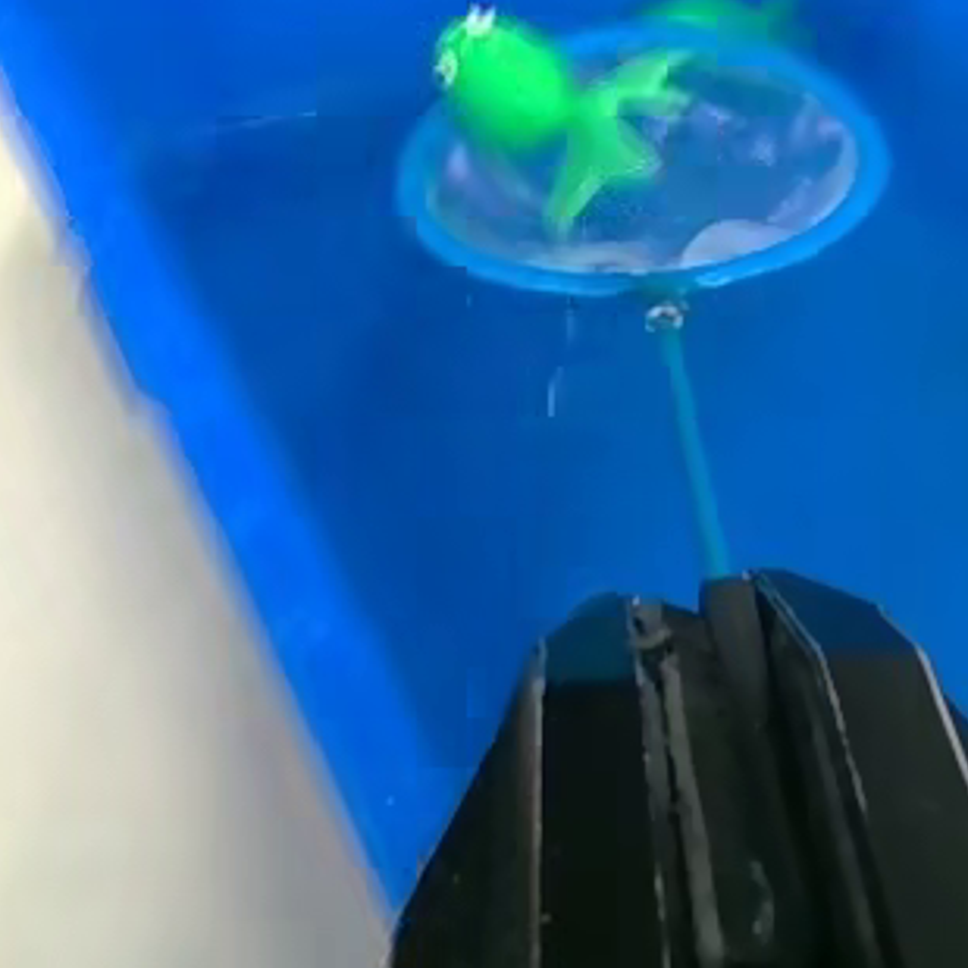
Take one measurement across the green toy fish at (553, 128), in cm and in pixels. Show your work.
Actual span: about 3.3 cm
Endpoints: (453, 107), (652, 150)
Span in the image = sqrt((652 - 453)^2 + (150 - 107)^2) = 204 px
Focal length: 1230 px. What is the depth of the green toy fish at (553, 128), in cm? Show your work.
Distance = focal length * actual span / span in the image = 1230 * 3.3 / 204 = 19.9 cm
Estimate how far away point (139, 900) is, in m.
0.193
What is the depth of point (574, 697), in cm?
7.2
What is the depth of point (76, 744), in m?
0.210
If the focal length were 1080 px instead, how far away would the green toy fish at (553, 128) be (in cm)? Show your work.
Distance = focal length * actual span / span in the image = 1080 * 3.3 / 204 = 17.5 cm
